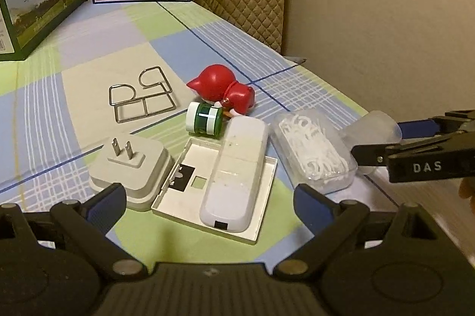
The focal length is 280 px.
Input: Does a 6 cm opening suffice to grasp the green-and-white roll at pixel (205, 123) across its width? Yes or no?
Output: Yes
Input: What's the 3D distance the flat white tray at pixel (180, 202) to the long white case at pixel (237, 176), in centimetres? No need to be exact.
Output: approx 5 cm
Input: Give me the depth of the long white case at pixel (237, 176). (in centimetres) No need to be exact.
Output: It's about 23 cm away.
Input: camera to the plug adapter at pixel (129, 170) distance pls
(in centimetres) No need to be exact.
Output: Looks like 23 cm.
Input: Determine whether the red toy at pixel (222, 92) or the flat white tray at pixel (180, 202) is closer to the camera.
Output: The flat white tray, I think.
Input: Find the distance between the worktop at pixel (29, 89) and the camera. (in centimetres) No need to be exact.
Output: Somewhere near 35 cm.
